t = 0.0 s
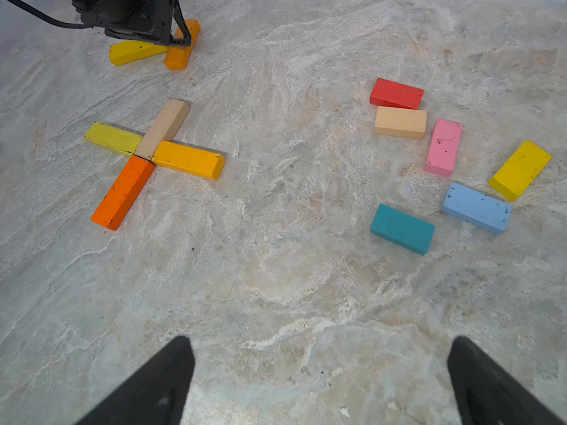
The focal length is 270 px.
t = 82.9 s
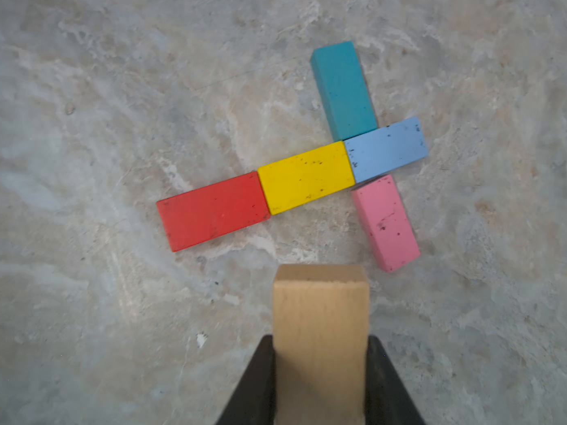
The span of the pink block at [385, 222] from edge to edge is 3cm.
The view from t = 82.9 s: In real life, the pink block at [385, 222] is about 6cm long.
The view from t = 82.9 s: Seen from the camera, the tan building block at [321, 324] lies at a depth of 8cm.
